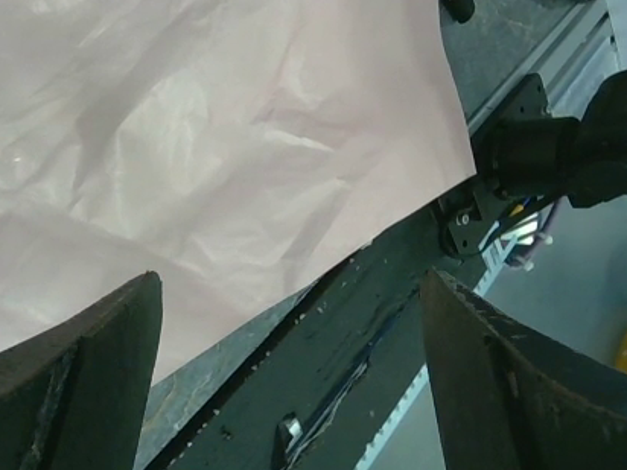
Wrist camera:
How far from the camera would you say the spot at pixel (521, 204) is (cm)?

around 51.8 centimetres

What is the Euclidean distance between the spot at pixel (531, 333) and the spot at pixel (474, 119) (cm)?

around 41.2 centimetres

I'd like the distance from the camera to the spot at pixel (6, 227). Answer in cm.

around 24.0 centimetres

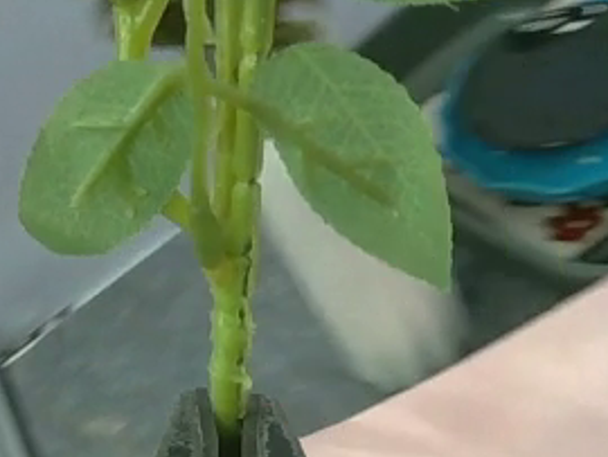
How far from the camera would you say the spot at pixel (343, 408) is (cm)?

around 57.5 centimetres

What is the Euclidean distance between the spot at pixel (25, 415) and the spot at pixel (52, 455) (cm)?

around 6.0 centimetres

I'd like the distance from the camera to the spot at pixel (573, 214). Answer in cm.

around 57.1 centimetres

